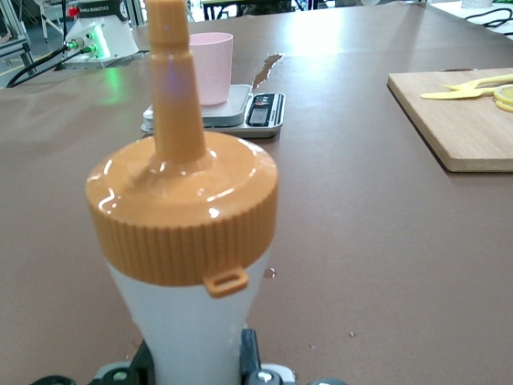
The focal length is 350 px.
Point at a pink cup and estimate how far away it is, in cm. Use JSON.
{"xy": [211, 48], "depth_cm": 45.0}
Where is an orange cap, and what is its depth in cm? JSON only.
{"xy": [183, 201], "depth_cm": 7.5}
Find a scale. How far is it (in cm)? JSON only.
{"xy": [247, 116], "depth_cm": 50.8}
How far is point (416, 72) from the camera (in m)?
0.61
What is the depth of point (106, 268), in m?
0.30
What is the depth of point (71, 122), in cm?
61.5
